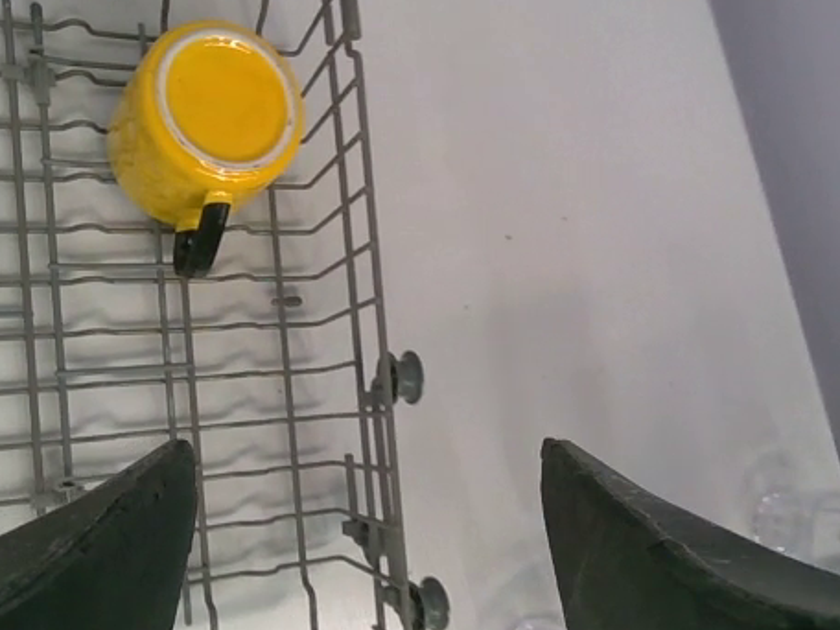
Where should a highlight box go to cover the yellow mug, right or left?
left
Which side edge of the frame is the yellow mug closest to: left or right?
left
